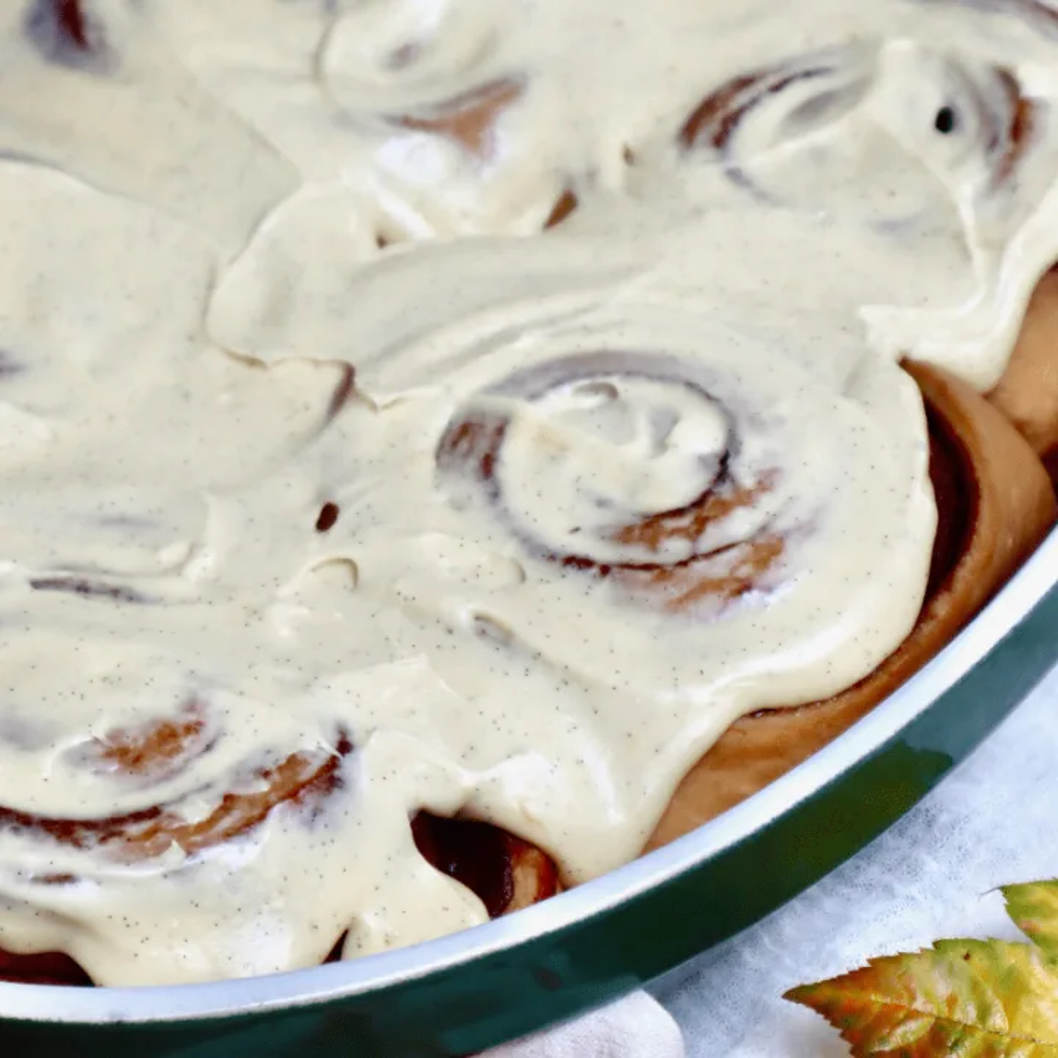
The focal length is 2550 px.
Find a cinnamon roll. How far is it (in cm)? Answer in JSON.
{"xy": [957, 588], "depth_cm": 37.4}
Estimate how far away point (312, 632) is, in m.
0.369
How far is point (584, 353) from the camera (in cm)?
40.2
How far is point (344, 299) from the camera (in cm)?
42.0
